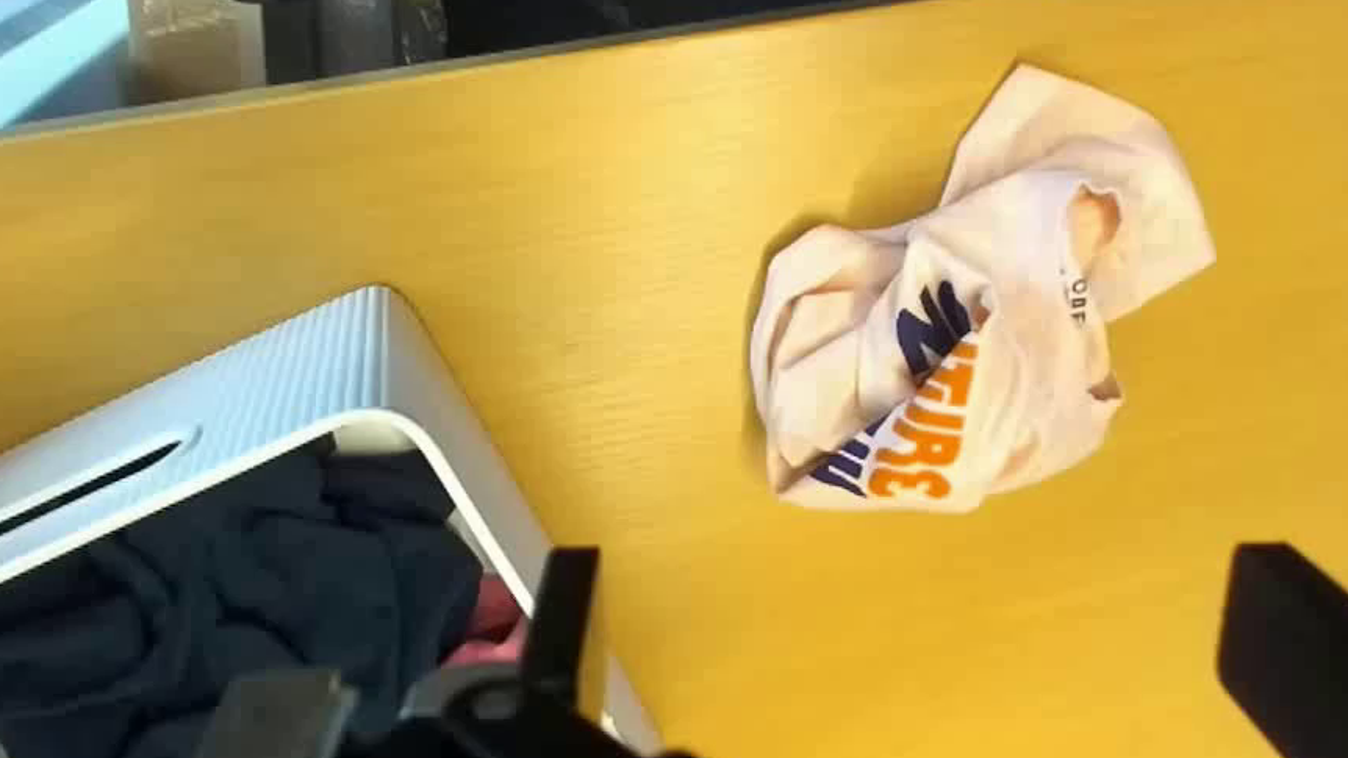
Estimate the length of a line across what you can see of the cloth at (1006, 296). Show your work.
Actual size ~ 26.9 cm
Endpoints: (769, 480), (1181, 162)
Size in the image = sqrt((1181 - 769)**2 + (480 - 162)**2) = 520 px
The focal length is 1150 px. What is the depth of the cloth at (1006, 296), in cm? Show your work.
Depth = focal length * actual size / size in the image = 1150 * 26.9 / 520 = 59.5 cm
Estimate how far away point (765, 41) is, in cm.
52.7
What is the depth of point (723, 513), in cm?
64.5
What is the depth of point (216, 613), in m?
0.58
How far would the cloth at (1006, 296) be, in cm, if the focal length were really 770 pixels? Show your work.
Depth = focal length * actual size / size in the image = 770 * 26.9 / 520 = 39.8 cm
